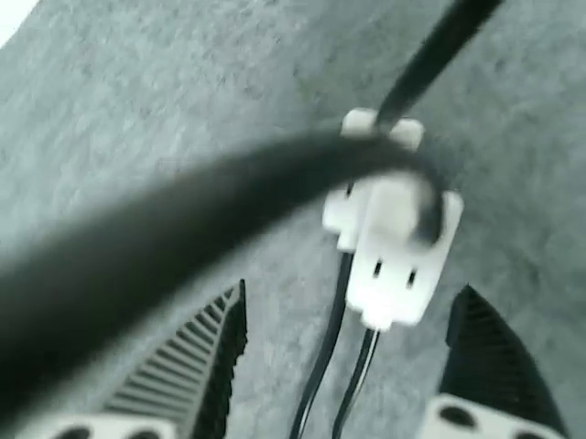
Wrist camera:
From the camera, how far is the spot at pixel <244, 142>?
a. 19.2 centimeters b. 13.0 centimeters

a

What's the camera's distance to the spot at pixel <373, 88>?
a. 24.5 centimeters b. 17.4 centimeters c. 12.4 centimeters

b

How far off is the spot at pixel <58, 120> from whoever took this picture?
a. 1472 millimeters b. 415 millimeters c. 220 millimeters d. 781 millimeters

c

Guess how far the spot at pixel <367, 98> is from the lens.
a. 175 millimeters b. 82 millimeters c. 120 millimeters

a

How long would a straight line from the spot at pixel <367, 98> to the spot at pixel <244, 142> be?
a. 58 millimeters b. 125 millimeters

a

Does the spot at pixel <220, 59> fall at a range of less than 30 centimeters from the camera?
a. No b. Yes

b

